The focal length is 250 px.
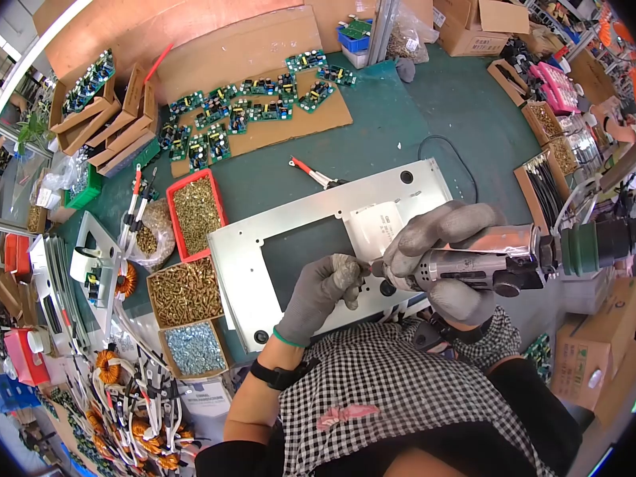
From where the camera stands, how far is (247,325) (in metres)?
0.398

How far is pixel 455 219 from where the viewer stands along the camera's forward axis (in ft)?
0.409

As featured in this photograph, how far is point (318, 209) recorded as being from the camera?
419mm

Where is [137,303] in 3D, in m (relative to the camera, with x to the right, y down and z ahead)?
(-0.518, 0.196, 0.549)

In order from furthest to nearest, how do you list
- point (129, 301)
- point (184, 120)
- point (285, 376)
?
1. point (184, 120)
2. point (129, 301)
3. point (285, 376)

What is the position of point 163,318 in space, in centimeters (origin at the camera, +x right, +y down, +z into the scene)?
(-38.4, 20.4, 50.3)

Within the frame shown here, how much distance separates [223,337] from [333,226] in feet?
1.195

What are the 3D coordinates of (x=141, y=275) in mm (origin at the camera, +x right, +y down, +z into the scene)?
(-489, 108, 547)

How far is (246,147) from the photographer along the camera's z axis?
592 millimetres

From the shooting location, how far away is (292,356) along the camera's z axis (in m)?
0.307

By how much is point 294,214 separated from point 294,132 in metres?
0.290

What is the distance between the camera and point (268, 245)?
1.865 feet

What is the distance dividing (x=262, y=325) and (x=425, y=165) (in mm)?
423

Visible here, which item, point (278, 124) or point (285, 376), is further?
point (278, 124)

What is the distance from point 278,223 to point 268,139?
0.974 feet

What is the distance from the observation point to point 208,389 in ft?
1.680

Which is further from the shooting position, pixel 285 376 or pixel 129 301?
pixel 129 301

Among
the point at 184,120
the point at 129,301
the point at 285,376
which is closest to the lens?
the point at 285,376

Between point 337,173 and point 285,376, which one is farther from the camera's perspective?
point 337,173

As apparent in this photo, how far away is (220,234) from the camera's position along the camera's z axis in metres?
0.419

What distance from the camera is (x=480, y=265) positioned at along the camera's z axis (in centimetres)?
12.1

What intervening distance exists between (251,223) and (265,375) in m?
0.254

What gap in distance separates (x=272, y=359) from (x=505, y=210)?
0.706 metres
